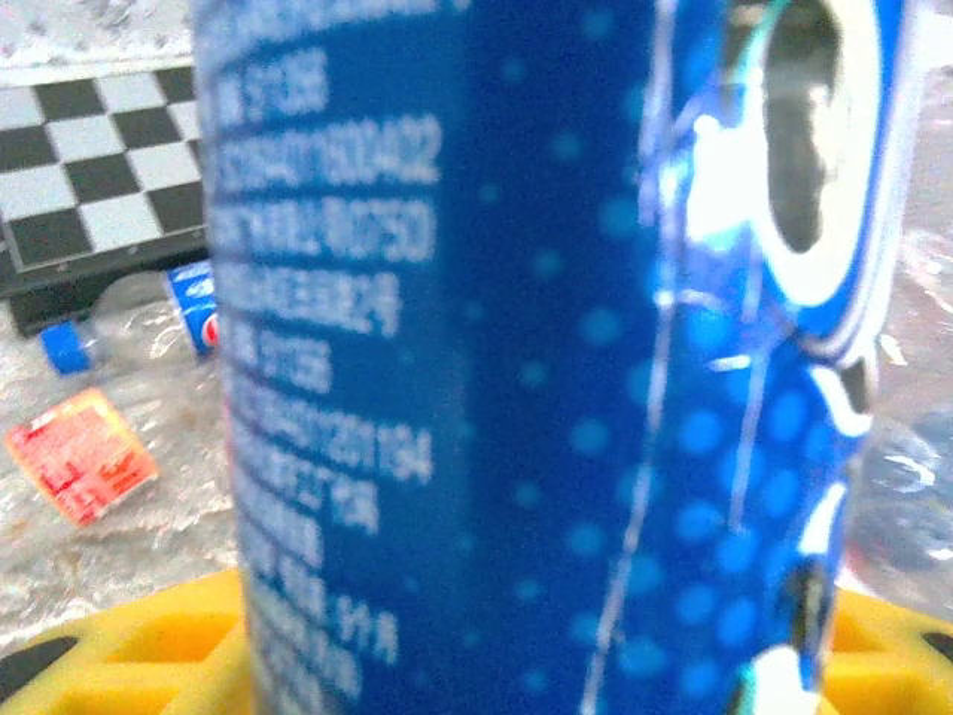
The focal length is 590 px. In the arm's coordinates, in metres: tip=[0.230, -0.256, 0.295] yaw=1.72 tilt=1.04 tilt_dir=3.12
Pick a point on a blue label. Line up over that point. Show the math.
Blue label: pixel (492, 373)
Spot straight below the gripper: (492, 578)
Offset right in the image ≈ -0.016 m
Offset up in the image ≈ 0.002 m
Image right, in the arm's axes = (cos(yaw), sin(yaw)) = (cos(1.72), sin(1.72)) = (-0.149, 0.989)
Image up, in the arm's axes = (-sin(yaw), cos(yaw)) = (-0.989, -0.149)
Move = offset right · image right + offset up · image up = -0.016 · (-0.149, 0.989) + 0.002 · (-0.989, -0.149) = (0.000, -0.016) m
Target = tip + move = (0.230, -0.256) + (0.000, -0.016) = (0.230, -0.272) m
Length of the move = √(0.000² + (-0.016)²) = 0.016 m
Lined up before the move (within 0.02 m)? 0.016 < 0.02, so yes
